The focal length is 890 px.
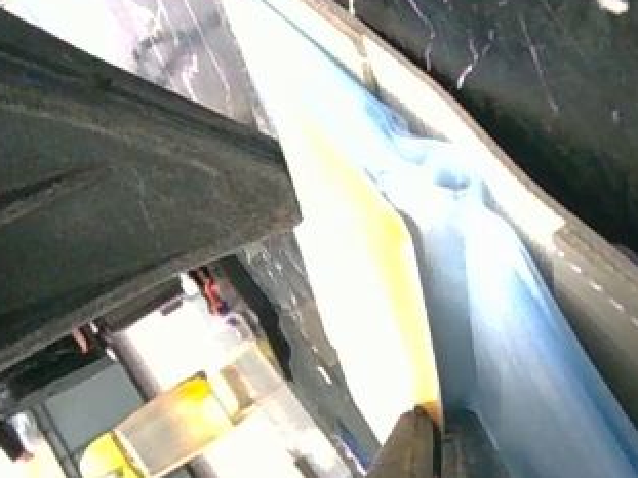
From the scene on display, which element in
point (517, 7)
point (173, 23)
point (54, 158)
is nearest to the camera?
point (517, 7)

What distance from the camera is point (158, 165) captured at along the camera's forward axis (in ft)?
0.514

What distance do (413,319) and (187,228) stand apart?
0.176ft

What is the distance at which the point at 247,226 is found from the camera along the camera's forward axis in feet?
0.549

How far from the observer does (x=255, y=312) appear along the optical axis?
0.419 m

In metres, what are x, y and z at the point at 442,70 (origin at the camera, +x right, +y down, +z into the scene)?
(0.015, -0.020, 0.107)

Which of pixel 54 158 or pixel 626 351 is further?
pixel 54 158

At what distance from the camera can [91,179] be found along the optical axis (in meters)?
0.154

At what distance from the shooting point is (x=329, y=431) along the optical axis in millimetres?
466

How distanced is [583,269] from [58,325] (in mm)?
103

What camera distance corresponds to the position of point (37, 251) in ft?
0.525

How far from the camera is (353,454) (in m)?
0.431

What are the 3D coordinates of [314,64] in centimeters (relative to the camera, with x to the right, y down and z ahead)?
(0.0, -2.5, 13.4)

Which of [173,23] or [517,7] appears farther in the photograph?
[173,23]

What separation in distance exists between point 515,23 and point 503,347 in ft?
0.140

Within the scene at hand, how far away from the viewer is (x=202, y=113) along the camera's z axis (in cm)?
16.3

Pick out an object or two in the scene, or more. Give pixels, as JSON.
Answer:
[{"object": "orange band", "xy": [370, 280]}]
